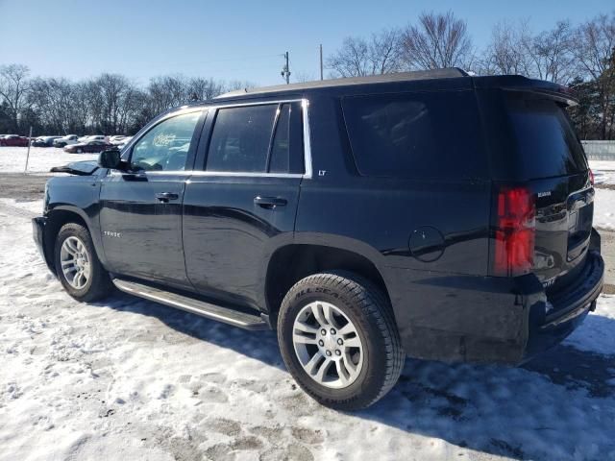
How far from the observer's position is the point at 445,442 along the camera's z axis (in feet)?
9.31

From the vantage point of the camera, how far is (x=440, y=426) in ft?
9.81

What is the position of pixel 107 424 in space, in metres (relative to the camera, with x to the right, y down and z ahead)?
(-1.16, 1.12, 2.99)

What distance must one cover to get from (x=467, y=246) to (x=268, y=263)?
132 cm

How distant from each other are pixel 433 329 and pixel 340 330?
57cm

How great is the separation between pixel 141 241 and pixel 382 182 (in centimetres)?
226

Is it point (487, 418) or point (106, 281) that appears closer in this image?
point (487, 418)

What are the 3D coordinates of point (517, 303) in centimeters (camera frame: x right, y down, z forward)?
(103, 36, 252)

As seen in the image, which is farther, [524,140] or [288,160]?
[288,160]

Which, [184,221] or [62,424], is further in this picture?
[184,221]

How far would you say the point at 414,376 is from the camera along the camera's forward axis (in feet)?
11.9

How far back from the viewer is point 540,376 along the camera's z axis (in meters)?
3.60

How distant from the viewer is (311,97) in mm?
3334

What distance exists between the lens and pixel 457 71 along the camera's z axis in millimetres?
2846

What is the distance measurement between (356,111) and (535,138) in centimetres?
103

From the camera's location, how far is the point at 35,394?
10.8ft

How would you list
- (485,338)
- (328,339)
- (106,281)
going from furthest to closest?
(106,281)
(328,339)
(485,338)

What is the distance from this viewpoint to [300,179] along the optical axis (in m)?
3.23

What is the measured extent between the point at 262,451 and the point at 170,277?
1781 mm

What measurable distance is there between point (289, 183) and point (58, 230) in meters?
3.28

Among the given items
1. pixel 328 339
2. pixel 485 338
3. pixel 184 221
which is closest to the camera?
pixel 485 338

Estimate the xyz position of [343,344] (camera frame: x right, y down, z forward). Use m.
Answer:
(0.21, 0.68, 3.06)

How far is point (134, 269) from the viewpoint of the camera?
173 inches
